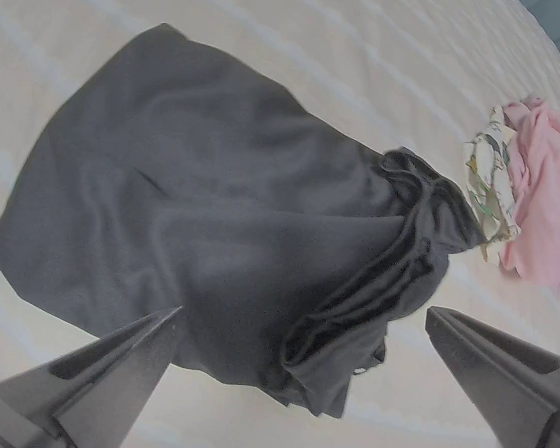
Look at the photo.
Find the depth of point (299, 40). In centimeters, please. That's 21 centimeters.
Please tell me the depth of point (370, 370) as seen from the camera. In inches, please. Maybe 8 inches.
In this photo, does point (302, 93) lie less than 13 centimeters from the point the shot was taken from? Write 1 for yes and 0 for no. 0
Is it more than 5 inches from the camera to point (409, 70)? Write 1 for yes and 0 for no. 1
